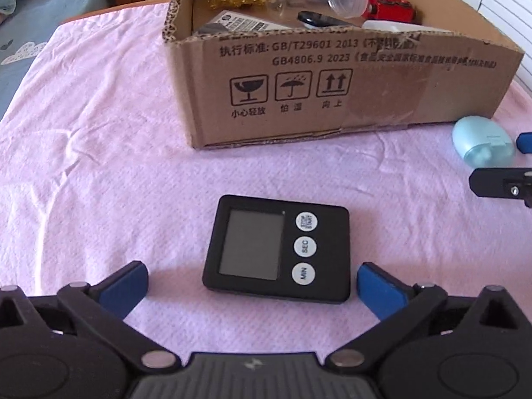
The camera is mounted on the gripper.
**Question:** Estimate the width of the black rectangular digital timer at (272, 248): is it above 0.03 meters?
**Answer:** yep

**Question:** To get the red toy vehicle at (384, 7) to the horizontal middle of the wrist-camera image, which way does it need to be moved sideways?
**Answer:** left

**Question:** The location of the red toy vehicle at (384, 7): how do I move the pale blue rounded plastic case at (483, 143) there, using the camera's left/right, up/down and forward/back?
**Answer:** 0.031 meters to the left / 0.150 meters up / 0.082 meters forward

**Question:** To reach the red toy vehicle at (384, 7), does the black rectangular digital timer at (272, 248) need to go left or right, judging by the image?
**Answer:** right

**Question:** With the red toy vehicle at (384, 7) as the reference, is the black rectangular digital timer at (272, 248) down or up on screen?
**Answer:** down

